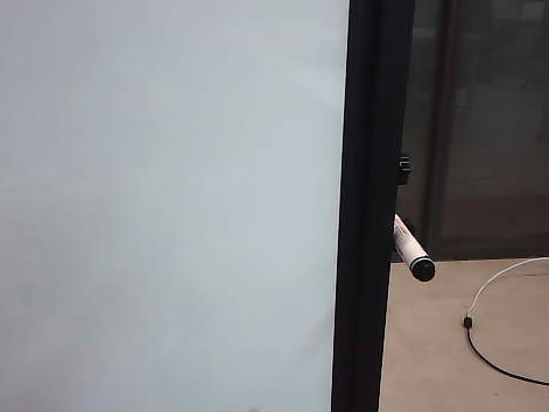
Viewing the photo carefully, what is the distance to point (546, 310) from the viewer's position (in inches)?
73.41

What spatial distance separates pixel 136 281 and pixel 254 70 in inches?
6.87

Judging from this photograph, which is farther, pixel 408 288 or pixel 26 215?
pixel 408 288

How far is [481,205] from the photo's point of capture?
86.58 inches

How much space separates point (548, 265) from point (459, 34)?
1.021 metres

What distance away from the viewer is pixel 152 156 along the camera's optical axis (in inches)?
14.06

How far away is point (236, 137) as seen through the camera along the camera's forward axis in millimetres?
356

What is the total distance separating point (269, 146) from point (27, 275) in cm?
19.7

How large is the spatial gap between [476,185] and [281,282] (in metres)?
1.959

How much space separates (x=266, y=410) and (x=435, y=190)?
1.857 m

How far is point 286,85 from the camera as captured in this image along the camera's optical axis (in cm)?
34.4

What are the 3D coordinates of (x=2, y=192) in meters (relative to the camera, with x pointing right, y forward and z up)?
(-0.180, 0.359, 0.009)

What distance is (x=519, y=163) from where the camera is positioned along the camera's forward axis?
2155mm

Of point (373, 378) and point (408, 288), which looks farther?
point (408, 288)

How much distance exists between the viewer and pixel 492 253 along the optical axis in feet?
7.497

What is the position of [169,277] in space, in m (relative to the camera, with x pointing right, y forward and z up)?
(-0.078, 0.393, -0.053)

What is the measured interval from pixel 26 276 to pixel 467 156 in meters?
2.001

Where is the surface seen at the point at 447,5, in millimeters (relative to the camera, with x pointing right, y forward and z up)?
(619, 1926, 719)

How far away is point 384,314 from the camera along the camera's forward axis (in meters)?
0.392

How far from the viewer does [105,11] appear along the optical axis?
1.059ft

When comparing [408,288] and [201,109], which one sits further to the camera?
[408,288]
